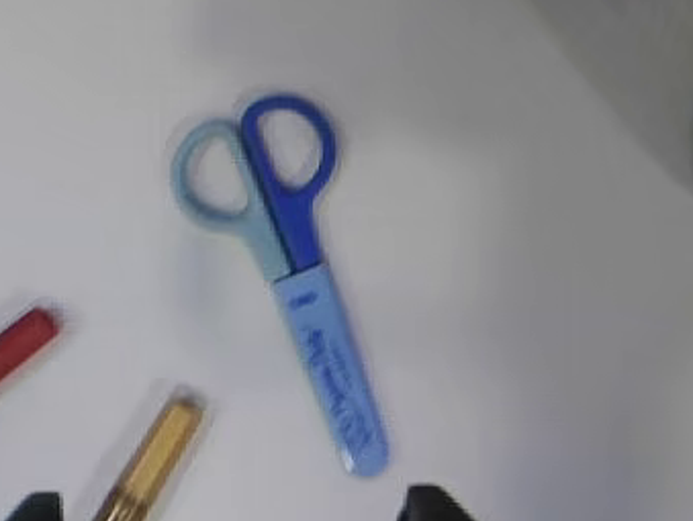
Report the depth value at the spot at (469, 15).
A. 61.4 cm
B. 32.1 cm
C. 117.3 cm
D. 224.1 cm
B
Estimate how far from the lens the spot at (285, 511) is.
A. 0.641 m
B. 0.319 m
B
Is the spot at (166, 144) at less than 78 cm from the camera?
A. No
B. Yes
B
